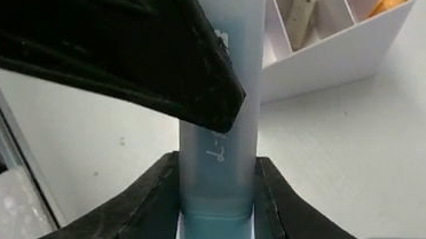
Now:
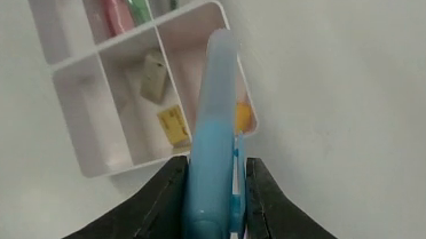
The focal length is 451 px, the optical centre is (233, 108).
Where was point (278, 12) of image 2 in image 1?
out of view
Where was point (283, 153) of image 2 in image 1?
[419, 100]
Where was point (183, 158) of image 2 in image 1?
on the gripper
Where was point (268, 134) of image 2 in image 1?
[403, 82]
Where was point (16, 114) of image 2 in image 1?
hidden
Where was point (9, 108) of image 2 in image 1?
hidden
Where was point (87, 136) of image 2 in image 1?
hidden
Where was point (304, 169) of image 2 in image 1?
out of view
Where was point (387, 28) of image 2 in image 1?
out of view
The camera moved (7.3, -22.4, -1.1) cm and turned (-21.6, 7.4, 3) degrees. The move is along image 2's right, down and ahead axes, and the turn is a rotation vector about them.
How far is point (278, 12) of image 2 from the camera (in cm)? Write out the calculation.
Same point in image 1: out of view, so can't triangulate
Depth by eye ≈ 43.7 cm
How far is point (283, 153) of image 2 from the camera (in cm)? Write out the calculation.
Same point in image 1: (419, 100)
Lens distortion: small
Without the rotation = (419, 100) rotated by (21.6, -7.4, -3) degrees = (361, -84)
Shift in y = -84 - 153 = -237 px
Pixels from centre = -84 - 108 = -192 px
Depth = (focal length · move down - pixels from centre · move ahead) / shift = (451 · (-22.4) - (-192) · (-1.1)) / (-237) = (-10102.4 - 211.2) / (-237) = -10313.6 / (-237) = 43.5 cm
